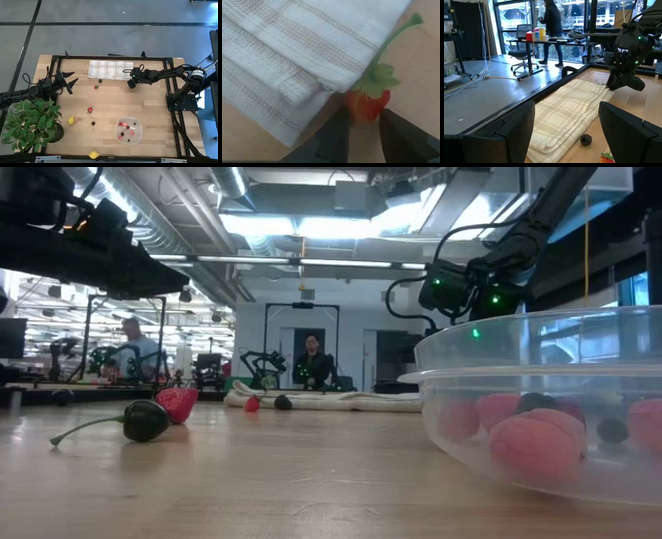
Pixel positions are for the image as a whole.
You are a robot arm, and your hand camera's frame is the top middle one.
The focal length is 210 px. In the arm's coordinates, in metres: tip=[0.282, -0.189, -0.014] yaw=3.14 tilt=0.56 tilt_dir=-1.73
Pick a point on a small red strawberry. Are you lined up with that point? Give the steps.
Small red strawberry: at (364, 103)
Where the gripper would land: (362, 122)
Offset right in the picture ≈ 0.001 m
Offset up in the picture ≈ 0.010 m
Picture right, in the arm's axes = (cos(yaw), sin(yaw)) = (cos(3.14), sin(3.14)) = (-1.000, 0.002)
Picture up, in the arm's axes = (-sin(yaw), cos(yaw)) = (-0.002, -1.000)
Move = offset right × picture right + offset up × picture up = 0.001 × (-1.000, 0.002) + 0.010 × (-0.002, -1.000) = (-0.001, -0.010) m
Target = tip + move = (0.282, -0.189) + (-0.001, -0.010) = (0.281, -0.199) m
Distance to move = √((-0.001)² + (-0.010)²) = 0.010 m
Lined up (within 0.02 m)? 0.010 < 0.02, so yes
